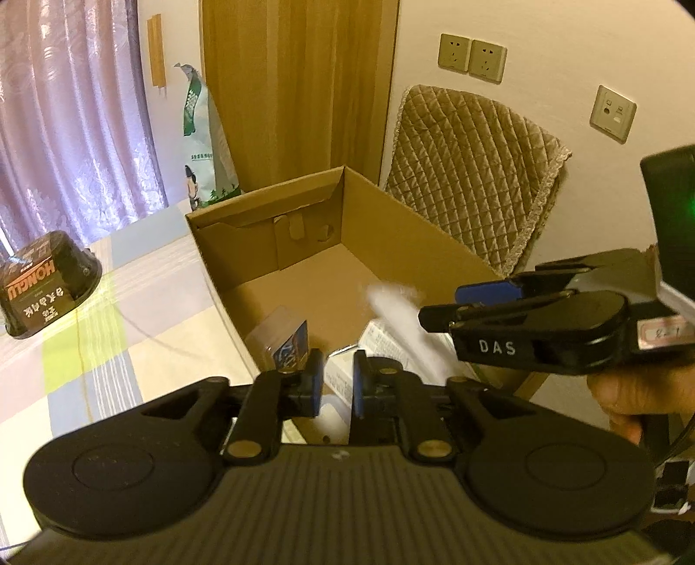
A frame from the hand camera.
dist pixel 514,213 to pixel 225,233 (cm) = 55.1
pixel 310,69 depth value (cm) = 59.2
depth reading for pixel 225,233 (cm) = 35.8
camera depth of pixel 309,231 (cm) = 43.5
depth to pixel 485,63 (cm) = 54.1
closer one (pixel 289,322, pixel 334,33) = pixel 289,322
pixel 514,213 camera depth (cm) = 59.1
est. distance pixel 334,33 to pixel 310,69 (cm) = 10.5
